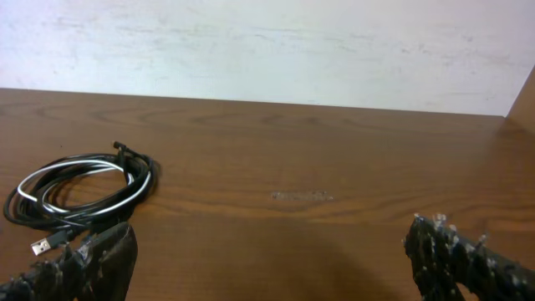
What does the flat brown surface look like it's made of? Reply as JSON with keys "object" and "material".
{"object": "flat brown surface", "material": "wood or wood-grain laminate"}
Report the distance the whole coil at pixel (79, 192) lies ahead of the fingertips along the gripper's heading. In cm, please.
21.6
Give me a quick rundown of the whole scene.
A coiled black and white cable with a USB plug lies on the left of a brown wood-grain surface, with a pale wall behind it. The rest of the surface is mostly clear. Two dark, rough-looking gripper fingers poke in at the lower left and lower right corners.
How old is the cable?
Can't tell the cable's age from a photo.
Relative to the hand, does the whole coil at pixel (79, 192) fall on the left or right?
left
